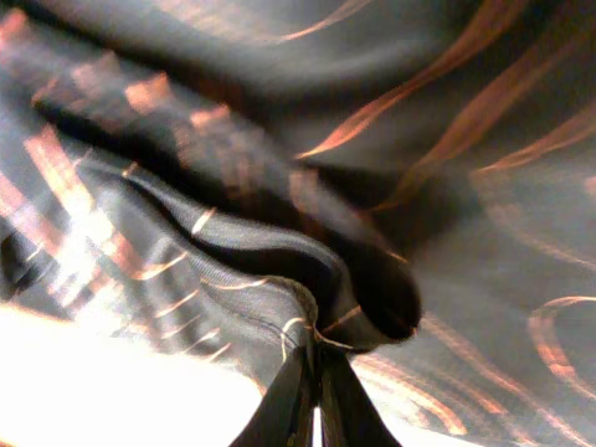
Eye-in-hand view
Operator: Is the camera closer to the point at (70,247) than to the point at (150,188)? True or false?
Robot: false
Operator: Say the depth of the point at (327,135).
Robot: approx. 0.090 m
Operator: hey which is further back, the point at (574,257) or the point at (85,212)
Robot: the point at (85,212)
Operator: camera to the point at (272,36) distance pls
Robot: approx. 0.081 m
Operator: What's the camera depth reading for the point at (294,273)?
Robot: approx. 0.108 m
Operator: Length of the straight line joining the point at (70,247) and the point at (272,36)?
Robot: approx. 0.101 m
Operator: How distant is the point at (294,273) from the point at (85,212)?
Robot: approx. 0.067 m
